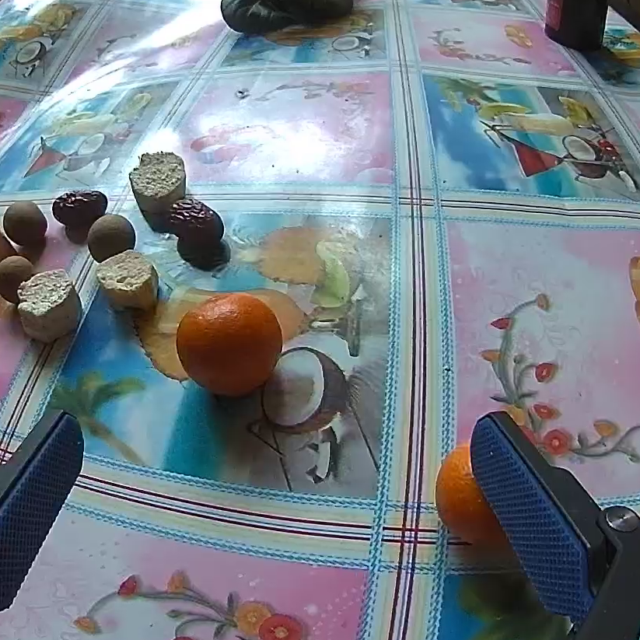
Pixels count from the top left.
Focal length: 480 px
(1) Panning which way, right or left, would be sensible if you want the beige round chunk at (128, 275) centred in the shot?
Solution: Left
(2) If a curtain were drawn across the photo starting from the right edge, would the beige round chunk be hidden before the centre is?
Solution: No
